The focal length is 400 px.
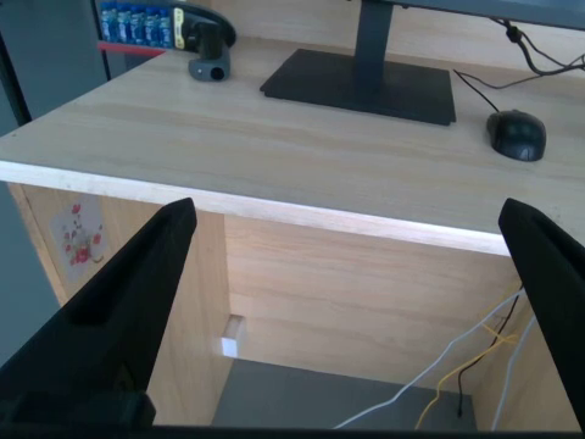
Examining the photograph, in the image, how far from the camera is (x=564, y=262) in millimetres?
93

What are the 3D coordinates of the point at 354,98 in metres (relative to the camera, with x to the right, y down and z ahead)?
(0.069, -0.132, 0.427)

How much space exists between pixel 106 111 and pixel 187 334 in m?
0.474

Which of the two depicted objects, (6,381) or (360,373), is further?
(360,373)

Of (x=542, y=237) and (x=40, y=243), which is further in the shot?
(x=40, y=243)

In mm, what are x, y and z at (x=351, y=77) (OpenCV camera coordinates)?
(75, -174, 479)

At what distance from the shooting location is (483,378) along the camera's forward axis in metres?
0.975

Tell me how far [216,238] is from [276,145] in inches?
19.94

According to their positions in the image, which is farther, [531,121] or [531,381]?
[531,381]

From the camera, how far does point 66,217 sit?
0.385m

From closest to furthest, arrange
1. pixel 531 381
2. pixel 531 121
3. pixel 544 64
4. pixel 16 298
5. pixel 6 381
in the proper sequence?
pixel 6 381 → pixel 531 121 → pixel 544 64 → pixel 531 381 → pixel 16 298

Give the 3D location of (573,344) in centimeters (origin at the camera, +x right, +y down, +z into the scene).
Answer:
(6.6, 2.9, 8.6)

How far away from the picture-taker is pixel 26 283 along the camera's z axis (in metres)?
1.330

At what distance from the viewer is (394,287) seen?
873 mm

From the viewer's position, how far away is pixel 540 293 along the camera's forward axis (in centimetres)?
10.1

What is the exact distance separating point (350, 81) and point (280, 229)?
425mm

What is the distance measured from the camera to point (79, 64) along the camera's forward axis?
2.553 metres

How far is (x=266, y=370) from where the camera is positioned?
109.1 centimetres

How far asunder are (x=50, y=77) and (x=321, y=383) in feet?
7.911

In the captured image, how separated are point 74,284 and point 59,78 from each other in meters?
2.486

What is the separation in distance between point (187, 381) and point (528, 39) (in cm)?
84.9

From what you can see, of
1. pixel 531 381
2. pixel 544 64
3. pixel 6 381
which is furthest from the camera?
pixel 531 381

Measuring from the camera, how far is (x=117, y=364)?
0.264 feet
